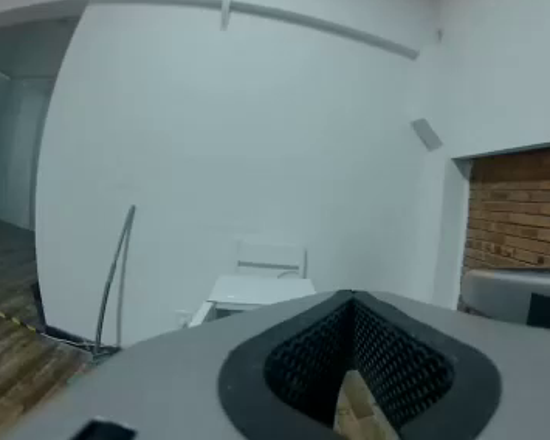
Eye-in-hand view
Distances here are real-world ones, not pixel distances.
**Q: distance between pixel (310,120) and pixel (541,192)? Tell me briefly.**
It comes to 120.7 cm.

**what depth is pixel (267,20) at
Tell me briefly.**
Around 105.0 cm.

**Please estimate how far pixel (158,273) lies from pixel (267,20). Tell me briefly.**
It comes to 145.7 cm.

